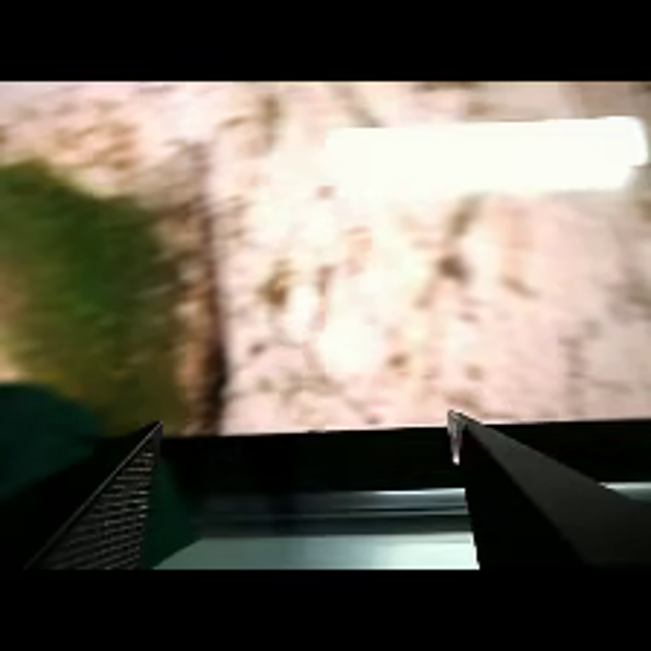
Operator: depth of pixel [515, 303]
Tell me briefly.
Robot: It's roughly 18.8 inches from the lens.
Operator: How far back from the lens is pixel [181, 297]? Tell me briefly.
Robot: Depth: 18.2 inches.
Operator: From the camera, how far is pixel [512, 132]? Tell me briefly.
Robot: Looks like 19.0 inches.
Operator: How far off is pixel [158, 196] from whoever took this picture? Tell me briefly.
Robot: I'd say 18.1 inches.
